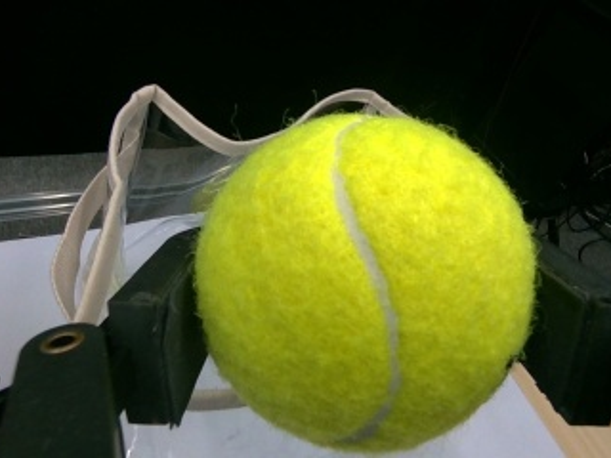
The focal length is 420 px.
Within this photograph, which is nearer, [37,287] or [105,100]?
[37,287]

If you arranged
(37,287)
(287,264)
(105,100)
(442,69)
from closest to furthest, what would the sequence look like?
(287,264) < (37,287) < (105,100) < (442,69)

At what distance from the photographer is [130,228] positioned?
1.393ft

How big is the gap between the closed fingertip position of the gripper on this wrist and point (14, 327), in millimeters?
347

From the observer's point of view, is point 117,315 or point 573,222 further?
point 573,222

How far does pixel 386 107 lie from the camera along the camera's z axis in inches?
14.00

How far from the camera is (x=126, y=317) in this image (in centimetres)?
6.8

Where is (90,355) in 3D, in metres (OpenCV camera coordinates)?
(-0.031, 0.019, 0.062)

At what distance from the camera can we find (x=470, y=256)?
0.06 metres

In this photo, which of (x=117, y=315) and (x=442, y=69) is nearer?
(x=117, y=315)

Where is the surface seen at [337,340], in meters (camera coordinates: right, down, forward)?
(0.005, 0.017, 0.061)

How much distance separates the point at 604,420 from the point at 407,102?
4.526ft

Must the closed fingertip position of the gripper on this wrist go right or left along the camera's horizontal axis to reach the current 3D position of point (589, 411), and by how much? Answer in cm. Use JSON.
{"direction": "right", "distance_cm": 3.7}

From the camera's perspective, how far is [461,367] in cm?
6.3

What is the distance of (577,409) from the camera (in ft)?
0.23

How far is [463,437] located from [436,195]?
1.170 ft

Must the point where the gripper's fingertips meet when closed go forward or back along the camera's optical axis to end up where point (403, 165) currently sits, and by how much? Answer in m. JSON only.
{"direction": "back", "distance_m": 0.047}

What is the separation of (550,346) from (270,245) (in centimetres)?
5.7

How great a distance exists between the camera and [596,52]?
1.13 meters

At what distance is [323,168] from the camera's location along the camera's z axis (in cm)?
6.4

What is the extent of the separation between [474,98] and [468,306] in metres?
1.47

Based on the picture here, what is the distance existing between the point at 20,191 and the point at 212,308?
1.50 meters

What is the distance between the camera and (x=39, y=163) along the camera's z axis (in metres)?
1.38

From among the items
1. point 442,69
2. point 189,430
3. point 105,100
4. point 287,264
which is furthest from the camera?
point 442,69

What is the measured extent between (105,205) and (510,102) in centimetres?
138.2

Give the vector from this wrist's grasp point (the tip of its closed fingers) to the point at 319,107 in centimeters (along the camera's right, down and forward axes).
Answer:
(-0.1, -9.9, 20.6)

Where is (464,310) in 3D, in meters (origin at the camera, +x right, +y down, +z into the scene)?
(0.024, 0.012, 0.062)
